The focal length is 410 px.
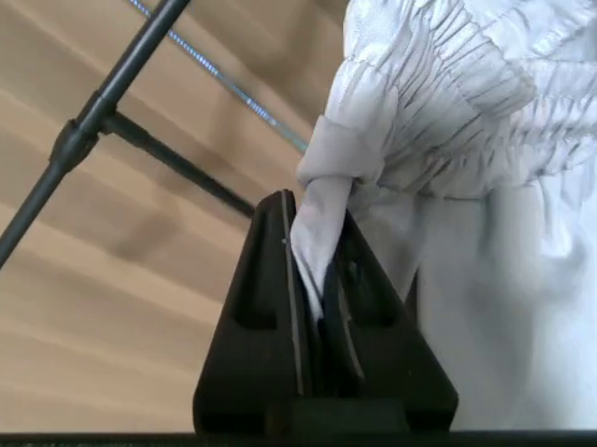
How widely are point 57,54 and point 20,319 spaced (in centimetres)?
49.7

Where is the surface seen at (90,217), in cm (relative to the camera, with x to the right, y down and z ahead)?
(-35.9, -1.0, 67.2)

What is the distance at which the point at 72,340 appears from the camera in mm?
795

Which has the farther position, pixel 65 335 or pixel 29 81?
pixel 65 335

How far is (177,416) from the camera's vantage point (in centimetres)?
106.5

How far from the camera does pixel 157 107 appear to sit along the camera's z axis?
0.611 meters

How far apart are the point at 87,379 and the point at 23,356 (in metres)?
0.151

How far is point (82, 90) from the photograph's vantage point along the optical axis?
0.560m

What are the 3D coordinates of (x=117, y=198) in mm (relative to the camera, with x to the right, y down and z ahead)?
(-308, -44, 669)

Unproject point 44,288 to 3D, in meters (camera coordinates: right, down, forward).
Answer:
(-0.466, 0.120, 0.707)

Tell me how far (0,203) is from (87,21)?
0.305 m

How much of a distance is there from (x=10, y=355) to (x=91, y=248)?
29.4cm

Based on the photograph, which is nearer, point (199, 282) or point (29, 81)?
point (29, 81)

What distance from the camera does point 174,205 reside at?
0.717 meters

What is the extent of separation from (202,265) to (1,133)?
421 mm

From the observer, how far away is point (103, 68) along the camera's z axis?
0.555 metres

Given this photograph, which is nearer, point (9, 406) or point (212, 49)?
point (212, 49)

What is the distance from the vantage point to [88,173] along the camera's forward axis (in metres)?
0.628

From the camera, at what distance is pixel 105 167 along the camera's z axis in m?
0.630

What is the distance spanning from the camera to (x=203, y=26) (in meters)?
0.574

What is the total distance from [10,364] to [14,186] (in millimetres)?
409
